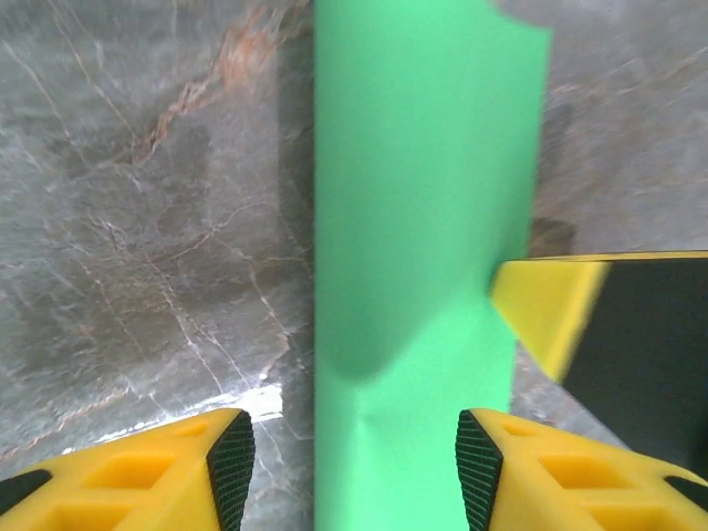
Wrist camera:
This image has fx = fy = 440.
Input: Give the two-axis move, ignoring depth, that centers the gripper on the green paper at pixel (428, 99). Give it in cm. Tell me briefly.
Output: 2.0cm right and 6.1cm up in the end effector's frame.
Input: How far away from the viewer does the green paper sit in cm? Answer in a sentence.
Output: Its depth is about 12.2cm.
